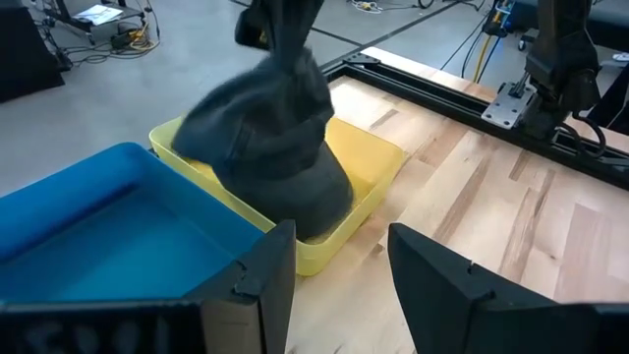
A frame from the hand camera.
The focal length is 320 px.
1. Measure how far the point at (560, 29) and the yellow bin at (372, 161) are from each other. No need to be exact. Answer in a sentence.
It's about 30 centimetres.
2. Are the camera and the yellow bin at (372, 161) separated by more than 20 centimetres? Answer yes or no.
Yes.
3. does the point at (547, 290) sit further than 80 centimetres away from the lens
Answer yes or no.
No.
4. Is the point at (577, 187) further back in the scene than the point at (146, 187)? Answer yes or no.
Yes.
